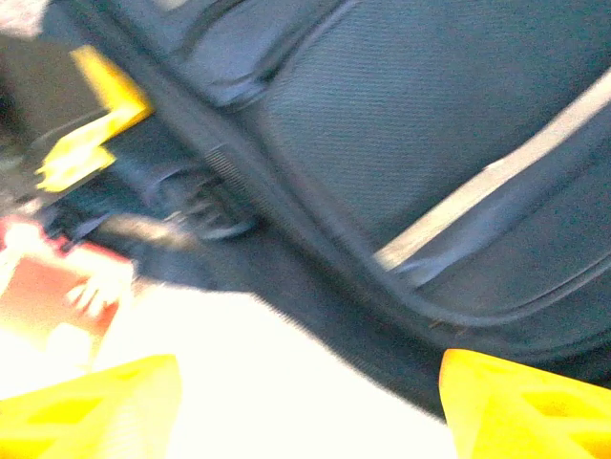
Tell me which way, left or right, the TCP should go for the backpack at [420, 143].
right
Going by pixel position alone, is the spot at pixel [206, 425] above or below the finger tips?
below
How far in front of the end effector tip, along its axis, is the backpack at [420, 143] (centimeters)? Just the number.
9.6
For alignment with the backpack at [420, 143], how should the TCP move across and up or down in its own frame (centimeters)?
4.9 to the right; 3.5 up
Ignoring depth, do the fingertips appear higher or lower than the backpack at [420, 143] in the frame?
lower
